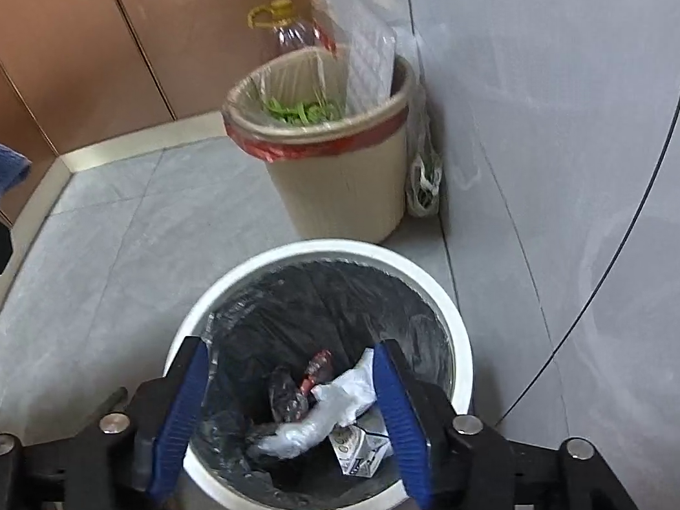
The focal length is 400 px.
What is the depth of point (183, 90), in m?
0.922
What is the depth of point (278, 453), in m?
0.353
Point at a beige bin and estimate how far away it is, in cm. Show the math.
Location: (340, 176)
Endpoints: (230, 136), (406, 150)
Apparent size = √((406 − 230)² + (150 − 136)²) = 177 px
Actual size ≈ 25.0 cm
Distance = focal length × actual size / apparent size = 400 × 25.0 / 177 = 56.5 cm
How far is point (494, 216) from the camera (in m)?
0.341
